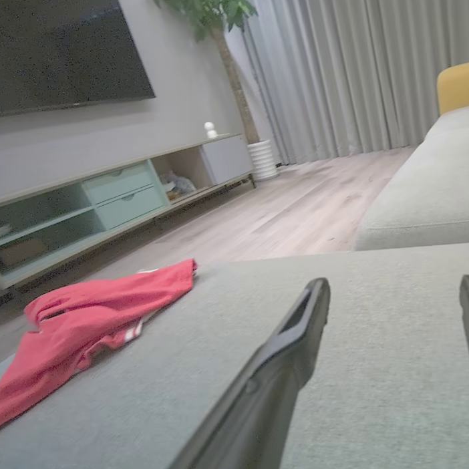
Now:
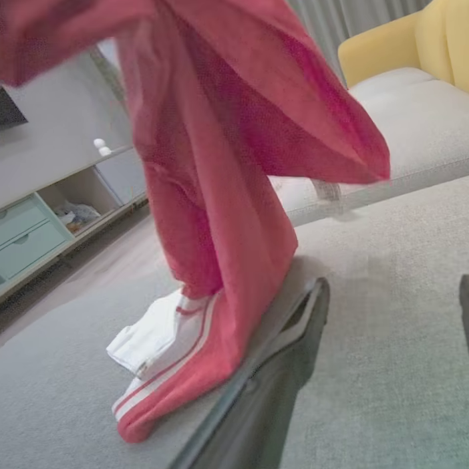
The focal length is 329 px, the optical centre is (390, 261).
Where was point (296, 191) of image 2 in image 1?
[390, 210]
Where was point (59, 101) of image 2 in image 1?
[184, 84]
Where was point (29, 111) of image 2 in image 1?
[158, 88]
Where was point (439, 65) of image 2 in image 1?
out of view
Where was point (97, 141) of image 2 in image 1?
[207, 124]
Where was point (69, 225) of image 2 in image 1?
[168, 193]
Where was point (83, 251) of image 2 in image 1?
[173, 218]
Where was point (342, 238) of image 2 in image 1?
[449, 276]
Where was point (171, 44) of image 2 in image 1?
moved
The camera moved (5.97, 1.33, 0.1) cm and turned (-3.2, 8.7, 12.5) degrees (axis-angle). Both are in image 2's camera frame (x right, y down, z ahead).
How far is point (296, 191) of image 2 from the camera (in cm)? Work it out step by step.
Match in image 1: (390, 210)
Lens distortion: small
Corrected for the turn = (390, 210) rotated by (3.2, -8.7, -12.5) degrees = (326, 197)
Disparity in x = 326 - 296 = 30 px
Pixels from centre = 326 - 390 = -64 px
Depth = (focal length * move right - pixels from centre * move ahead) / disparity = (329 * 5.97 - (-64) * 0.1) / 30 = (1964.13 - (-6.4)) / 30 = 1970.53 / 30 = 65.7 cm
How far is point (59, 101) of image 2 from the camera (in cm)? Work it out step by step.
Match in image 1: (184, 84)
Lens distortion: too large to triangulate
Estimated depth: about 235.7 cm
